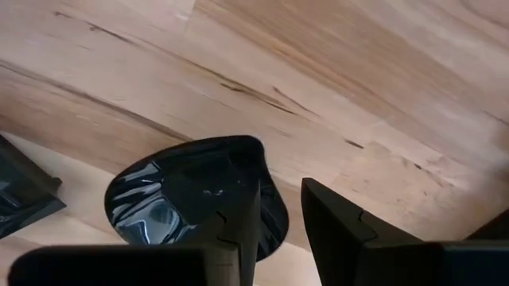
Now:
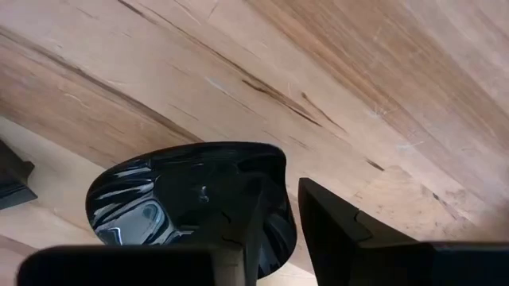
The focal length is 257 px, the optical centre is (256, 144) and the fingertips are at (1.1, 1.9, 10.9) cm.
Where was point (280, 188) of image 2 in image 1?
[264, 172]
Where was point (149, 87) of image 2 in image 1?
[145, 101]
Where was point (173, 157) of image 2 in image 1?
[171, 158]
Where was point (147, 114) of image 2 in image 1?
[145, 123]
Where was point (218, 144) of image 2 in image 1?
[206, 141]
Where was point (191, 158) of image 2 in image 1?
[186, 157]
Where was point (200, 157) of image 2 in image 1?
[195, 155]
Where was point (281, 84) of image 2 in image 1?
[254, 83]
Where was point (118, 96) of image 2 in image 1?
[120, 112]
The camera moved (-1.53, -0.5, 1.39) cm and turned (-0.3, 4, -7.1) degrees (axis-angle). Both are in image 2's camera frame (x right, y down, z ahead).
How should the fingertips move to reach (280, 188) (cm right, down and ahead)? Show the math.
Same point in image 1: (264, 172)
Lens distortion: small
Corrected for the turn = (264, 172) rotated by (0.3, -4, 7.1) degrees = (243, 170)
Parallax in x = 243 - 280 = -37 px
Pixels from centre = 243 - 256 = -13 px
Depth = (focal length × move right - pixels from centre × move ahead) / parallax = (257 × (-1.53) - (-13) × 1.39) / (-37) = (-393.21 - (-18.07)) / (-37) = -375.14 / (-37) = 10.1 cm
Right of the camera = (x - centre x) × depth / focal length = (280 - 256) × 10.1 / 257 = 0.9 cm
Down from the camera = (y - centre y) × depth / focal length = (188 - 144) × 10.1 / 257 = 1.7 cm
Offset = (right, down, depth) - fingertips = (0.9, 1.7, 10.1) - (1.1, 1.9, 10.9) = (-0.2, -0.2, -0.8) cm
Would the fingertips close on that exact spot? yes
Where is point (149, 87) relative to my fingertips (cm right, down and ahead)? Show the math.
Same point in image 1: (145, 101)
Lens distortion: small
Corrected for the turn = (145, 101) rotated by (0.3, -4, 7.1) degrees = (129, 83)
Parallax in x = 129 - 149 = -20 px
Pixels from centre = 129 - 256 = -127 px
Depth = (focal length × move right - pixels from centre × move ahead) / parallax = (257 × (-1.53) - (-127) × 1.39) / (-20) = (-393.21 - (-176.53)) / (-20) = -216.68 / (-20) = 10.8 cm
Right of the camera = (x - centre x) × depth / focal length = (149 - 256) × 10.8 / 257 = -4.5 cm
Down from the camera = (y - centre y) × depth / focal length = (87 - 144) × 10.8 / 257 = -2.4 cm
Offset = (right, down, depth) - fingertips = (-4.5, -2.4, 10.8) - (1.1, 1.9, 10.9) = (-5.6, -4.3, -0.1) cm
Would the fingertips close on that exact spot? no
